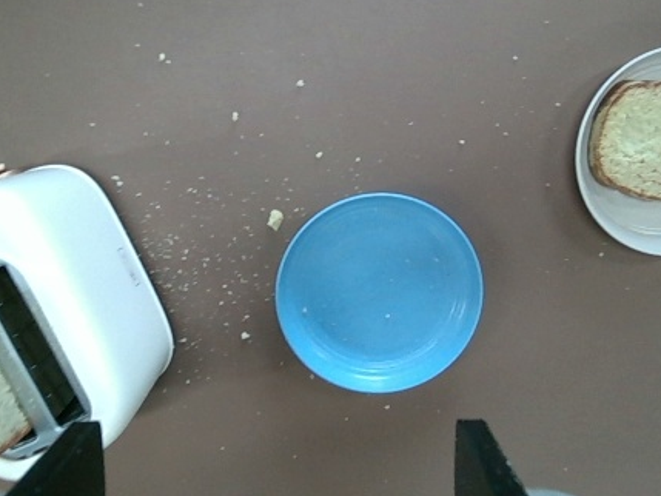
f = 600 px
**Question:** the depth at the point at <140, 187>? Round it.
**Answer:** 22 inches.

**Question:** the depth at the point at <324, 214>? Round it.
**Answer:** 22 inches.

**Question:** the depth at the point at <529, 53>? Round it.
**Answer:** 22 inches.

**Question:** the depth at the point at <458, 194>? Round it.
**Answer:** 23 inches.

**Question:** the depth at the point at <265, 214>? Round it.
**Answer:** 23 inches.

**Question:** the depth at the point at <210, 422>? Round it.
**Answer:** 24 inches.

